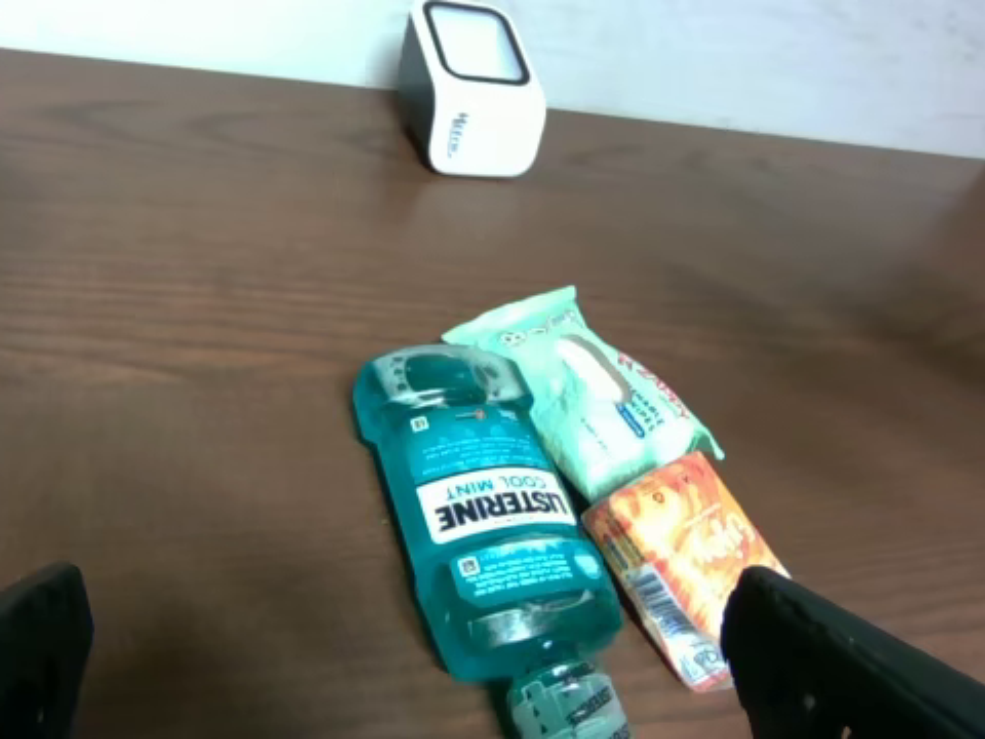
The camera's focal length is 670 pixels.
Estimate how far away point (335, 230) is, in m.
0.405
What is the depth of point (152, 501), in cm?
24.8
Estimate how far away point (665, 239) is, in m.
0.492
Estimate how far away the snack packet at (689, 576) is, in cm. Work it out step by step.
Actual size ≈ 5.2 cm
Opposite edges: (639, 611), (756, 532)
Size in the image = √((756 − 639)² + (611 − 532)²) = 141 px
Depth = focal length × actual size ÷ size in the image = 670 × 5.2 ÷ 141 = 24.7 cm
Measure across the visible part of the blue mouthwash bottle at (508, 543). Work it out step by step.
Actual size ≈ 6.1 cm
Opposite edges: (414, 583), (573, 517)
Size in the image = √((573 − 414)² + (583 − 517)²) = 172 px
